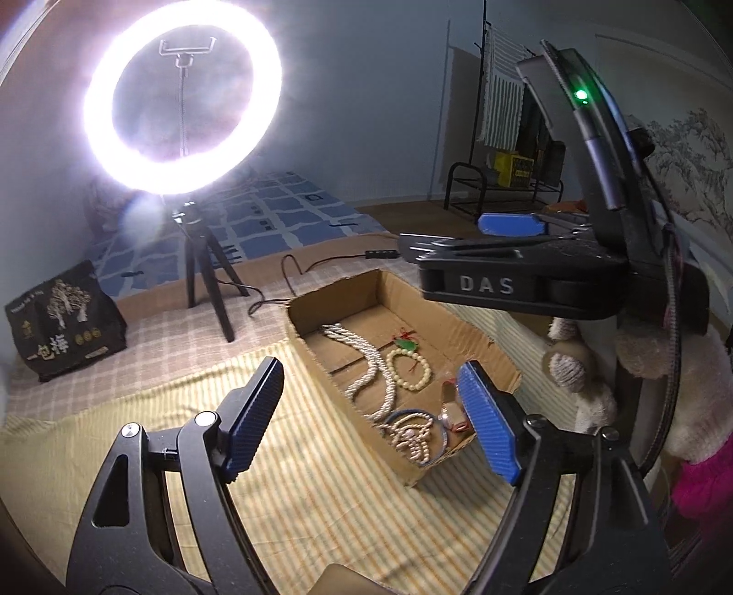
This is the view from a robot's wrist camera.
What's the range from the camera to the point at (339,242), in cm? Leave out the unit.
65.4
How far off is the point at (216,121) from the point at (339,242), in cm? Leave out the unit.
41.6
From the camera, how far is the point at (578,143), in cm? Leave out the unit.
6.8
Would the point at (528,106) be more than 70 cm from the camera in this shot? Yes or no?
Yes
